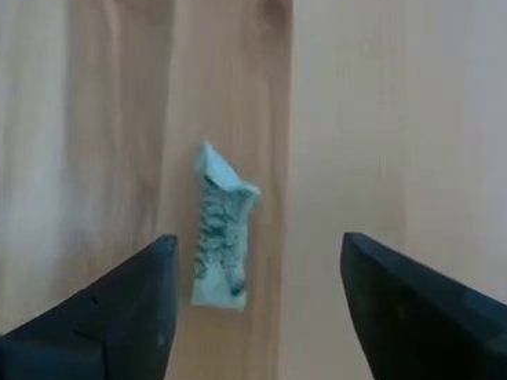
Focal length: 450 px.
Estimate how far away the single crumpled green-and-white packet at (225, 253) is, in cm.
13.9
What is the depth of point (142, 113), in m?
0.155
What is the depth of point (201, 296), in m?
0.136
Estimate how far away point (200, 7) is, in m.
0.162
